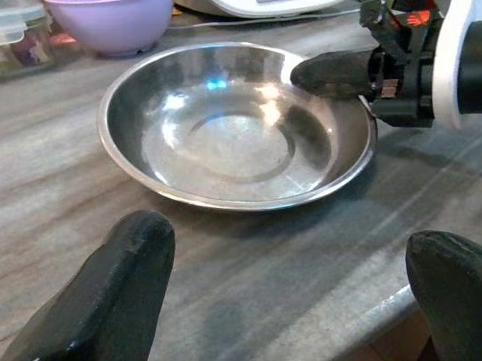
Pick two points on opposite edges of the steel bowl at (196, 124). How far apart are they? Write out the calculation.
Real size ≈ 15.1 cm
Opposite edges: (98, 121), (375, 132)
Size in the image = sqrt((375 - 98)^2 + (132 - 121)^2) = 277 px
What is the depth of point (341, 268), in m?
0.17
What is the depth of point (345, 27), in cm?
44.3
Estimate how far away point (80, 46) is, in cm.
41.7
